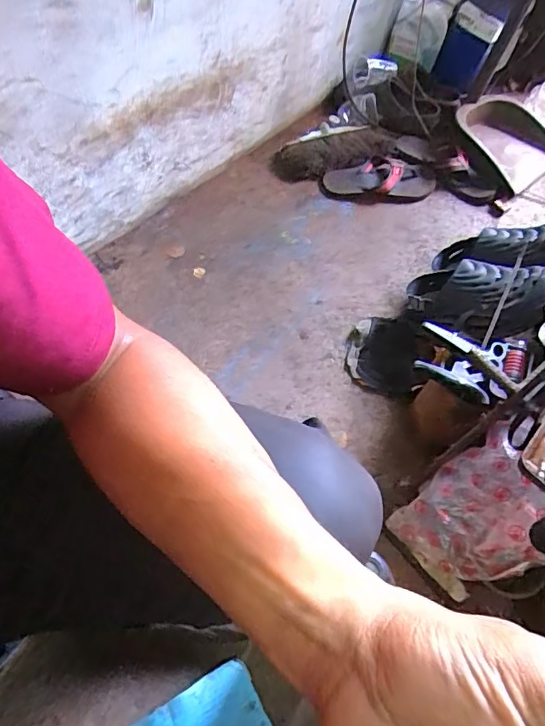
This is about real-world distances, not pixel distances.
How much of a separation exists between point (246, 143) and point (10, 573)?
0.987 meters

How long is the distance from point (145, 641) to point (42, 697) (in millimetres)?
131

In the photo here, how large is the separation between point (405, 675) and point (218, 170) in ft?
3.567

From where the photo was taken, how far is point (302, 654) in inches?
8.04

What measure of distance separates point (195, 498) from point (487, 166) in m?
1.185

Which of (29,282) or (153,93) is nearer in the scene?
(29,282)

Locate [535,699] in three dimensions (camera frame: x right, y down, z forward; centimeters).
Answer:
(7.9, 10.1, 15.2)

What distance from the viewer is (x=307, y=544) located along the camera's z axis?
0.745ft

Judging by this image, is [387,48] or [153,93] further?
[387,48]

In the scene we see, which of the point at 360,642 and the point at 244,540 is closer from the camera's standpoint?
the point at 360,642

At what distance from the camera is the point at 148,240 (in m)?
1.016

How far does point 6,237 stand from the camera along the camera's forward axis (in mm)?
222

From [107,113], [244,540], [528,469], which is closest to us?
[244,540]

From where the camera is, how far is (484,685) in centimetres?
15.7

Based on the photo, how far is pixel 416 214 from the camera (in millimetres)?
1116

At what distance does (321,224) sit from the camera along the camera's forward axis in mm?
1087

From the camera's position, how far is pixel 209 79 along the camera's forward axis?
0.938m

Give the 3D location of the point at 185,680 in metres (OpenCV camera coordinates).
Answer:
(-0.107, 0.392, 0.617)

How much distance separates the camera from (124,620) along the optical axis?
443 millimetres

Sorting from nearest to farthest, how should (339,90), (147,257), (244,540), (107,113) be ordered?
(244,540) → (107,113) → (147,257) → (339,90)

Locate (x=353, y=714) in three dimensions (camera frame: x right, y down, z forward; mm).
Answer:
(29, 126, 180)

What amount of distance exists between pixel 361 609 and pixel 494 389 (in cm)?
55.1

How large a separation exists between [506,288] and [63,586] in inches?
27.54
